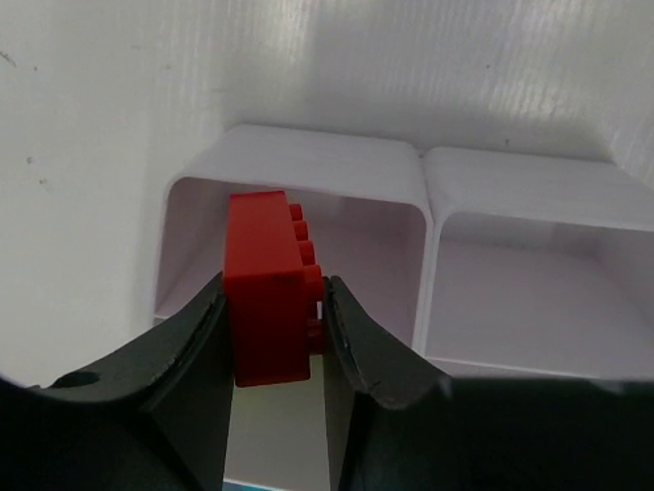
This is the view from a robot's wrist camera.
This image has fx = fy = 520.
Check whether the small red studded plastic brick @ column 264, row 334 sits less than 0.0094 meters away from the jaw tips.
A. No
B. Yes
A. No

